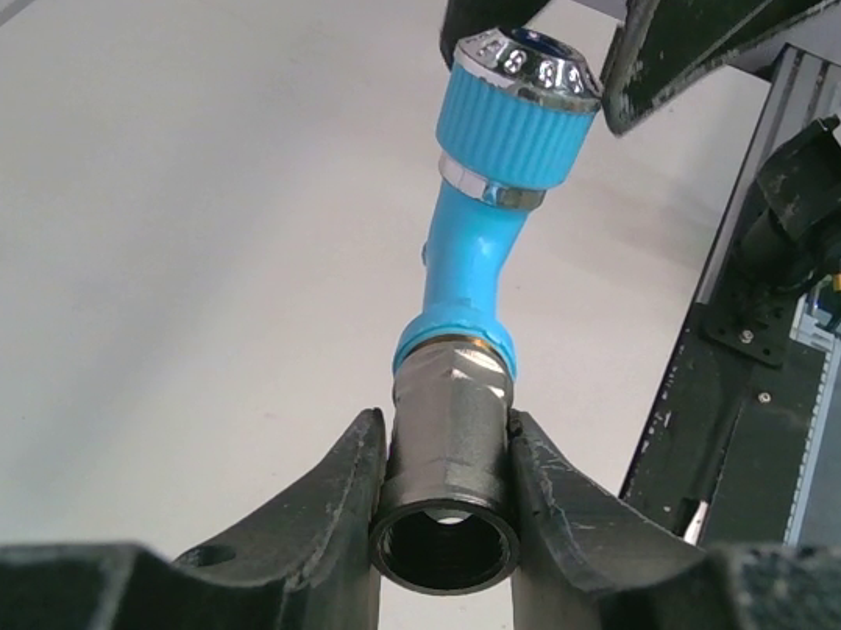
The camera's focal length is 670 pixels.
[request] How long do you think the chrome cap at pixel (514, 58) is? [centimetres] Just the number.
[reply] 3.5
